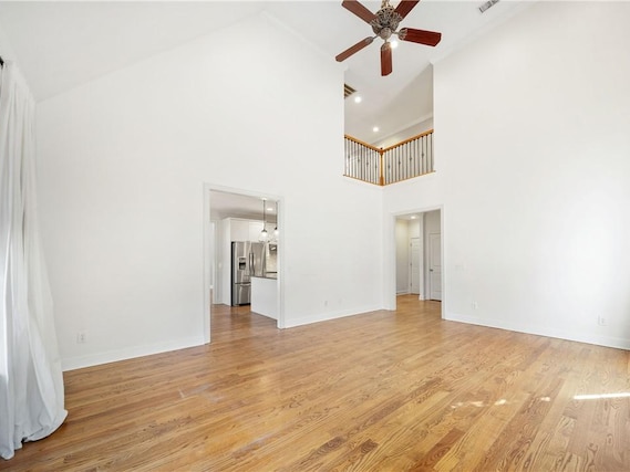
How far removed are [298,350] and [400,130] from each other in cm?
785

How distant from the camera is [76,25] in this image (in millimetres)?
2259

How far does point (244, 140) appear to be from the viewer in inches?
182

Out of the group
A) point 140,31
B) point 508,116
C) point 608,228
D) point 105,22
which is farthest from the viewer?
point 508,116

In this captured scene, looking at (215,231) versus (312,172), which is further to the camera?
(215,231)

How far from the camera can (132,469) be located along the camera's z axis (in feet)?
5.50

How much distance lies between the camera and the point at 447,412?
2142mm

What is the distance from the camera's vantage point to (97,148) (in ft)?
11.5

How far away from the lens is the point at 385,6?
123 inches

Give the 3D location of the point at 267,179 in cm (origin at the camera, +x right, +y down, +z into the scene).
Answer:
(-81, -98, 485)

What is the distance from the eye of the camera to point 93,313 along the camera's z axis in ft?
11.2

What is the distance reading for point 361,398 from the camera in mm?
2413

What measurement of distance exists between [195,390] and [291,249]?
9.14 ft

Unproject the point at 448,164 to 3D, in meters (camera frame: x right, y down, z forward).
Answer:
(2.71, -1.45, 5.46)

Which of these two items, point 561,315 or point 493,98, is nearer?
point 561,315

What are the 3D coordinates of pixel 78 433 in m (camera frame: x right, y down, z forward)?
(-1.66, 1.40, 2.05)

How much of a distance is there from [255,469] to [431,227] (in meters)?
8.04

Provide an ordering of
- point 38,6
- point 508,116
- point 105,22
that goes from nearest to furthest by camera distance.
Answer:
point 38,6 → point 105,22 → point 508,116

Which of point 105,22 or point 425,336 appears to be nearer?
point 105,22

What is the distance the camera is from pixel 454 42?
18.0 feet

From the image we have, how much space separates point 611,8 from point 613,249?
11.2 ft

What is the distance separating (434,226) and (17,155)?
8.53 m

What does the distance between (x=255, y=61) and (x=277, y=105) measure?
0.78m
